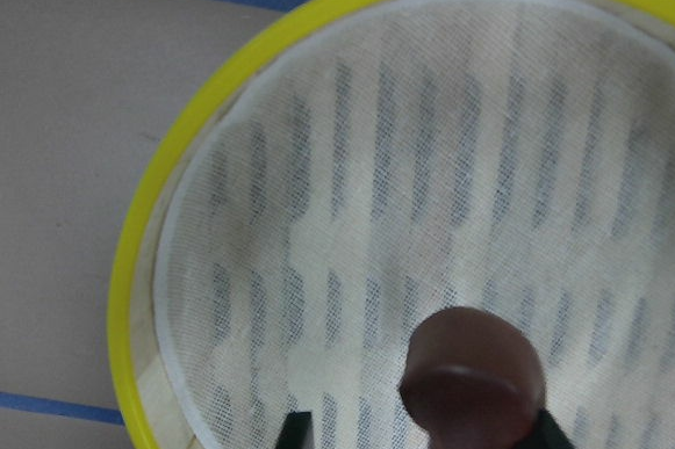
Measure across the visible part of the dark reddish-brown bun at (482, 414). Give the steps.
True size ≈ 3.3 cm
Edge pixels: (409, 414), (537, 414)
Size in pixels = 537 - 409 = 128 px
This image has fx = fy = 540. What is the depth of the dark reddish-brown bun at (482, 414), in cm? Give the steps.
Distance = focal length × true size / size in pixels = 540 × 3.3 / 128 = 13.9 cm
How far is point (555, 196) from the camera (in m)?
0.182
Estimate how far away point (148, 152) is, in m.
0.266
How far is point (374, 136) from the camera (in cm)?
17.8
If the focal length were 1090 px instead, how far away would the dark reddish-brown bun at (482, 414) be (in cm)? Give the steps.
Distance = focal length × true size / size in pixels = 1090 × 3.3 / 128 = 28.1 cm
